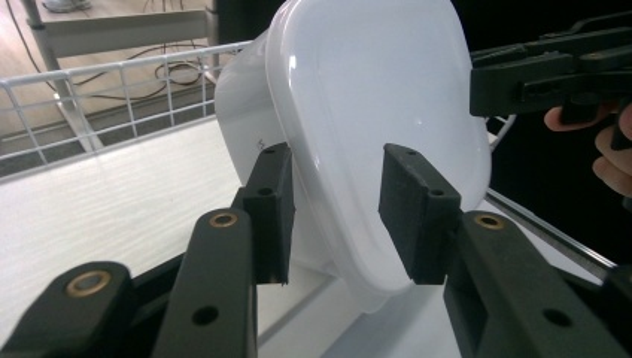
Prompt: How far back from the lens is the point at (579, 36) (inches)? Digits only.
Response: 7.1

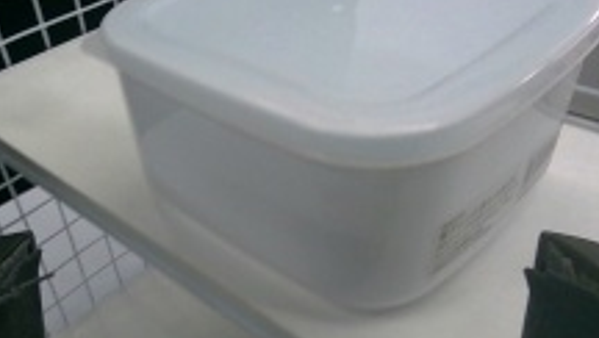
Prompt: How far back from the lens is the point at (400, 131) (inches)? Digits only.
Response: 5.1

